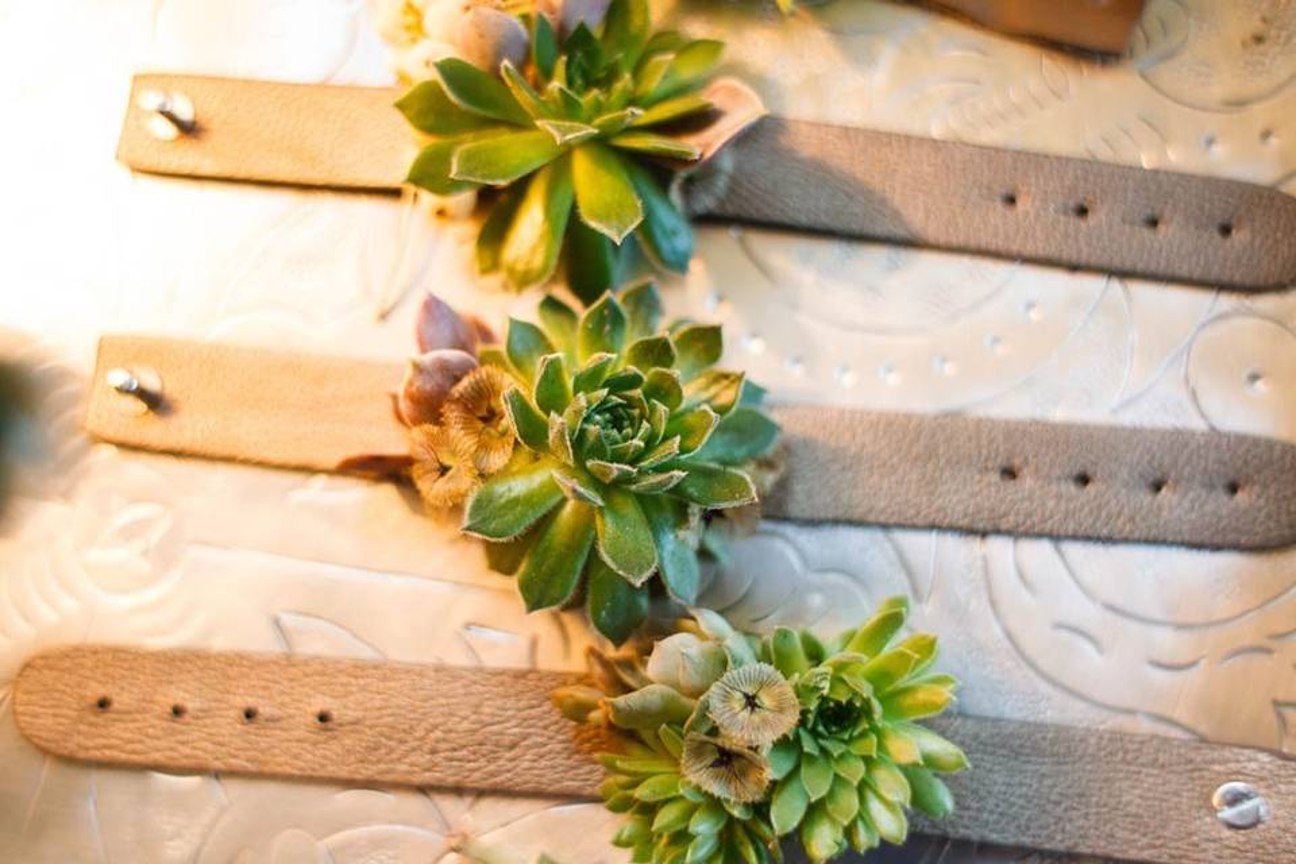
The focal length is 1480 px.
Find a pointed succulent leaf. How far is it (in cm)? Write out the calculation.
Position in the image: (539, 226)
Edge pixels: (519, 285), (563, 158)
Size in pixels = √((563 − 519)² + (285 − 158)²) = 134 px
Actual size ≈ 2.4 cm
Distance = focal length × actual size / size in pixels = 1480 × 2.4 / 134 = 26.5 cm
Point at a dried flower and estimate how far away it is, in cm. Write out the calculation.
Position in the image: (481, 419)
Edge pixels: (477, 369), (485, 473)
Size in pixels = √((485 − 477)² + (473 − 369)²) = 104 px
Actual size ≈ 1.7 cm
Distance = focal length × actual size / size in pixels = 1480 × 1.7 / 104 = 24.2 cm
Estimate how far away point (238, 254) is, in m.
0.280
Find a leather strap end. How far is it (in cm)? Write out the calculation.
Position in the image: (309, 720)
Edge pixels: (14, 695), (609, 744)
Size in pixels = √((609 − 14)² + (744 − 695)²) = 597 px
Actual size ≈ 10.5 cm
Distance = focal length × actual size / size in pixels = 1480 × 10.5 / 597 = 26.0 cm
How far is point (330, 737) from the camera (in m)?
0.260
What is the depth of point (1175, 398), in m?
0.279
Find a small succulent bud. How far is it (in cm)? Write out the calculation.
Position in the image: (432, 384)
Edge pixels: (404, 420), (458, 351)
Size in pixels = √((458 − 404)² + (420 − 351)²) = 88 px
Actual size ≈ 1.5 cm
Distance = focal length × actual size / size in pixels = 1480 × 1.5 / 88 = 25.2 cm
